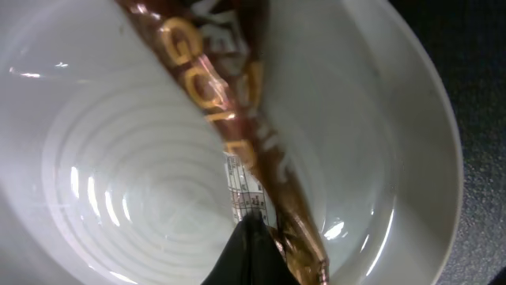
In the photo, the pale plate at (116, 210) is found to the left of the gripper.
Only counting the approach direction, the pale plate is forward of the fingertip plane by 0.016 m.
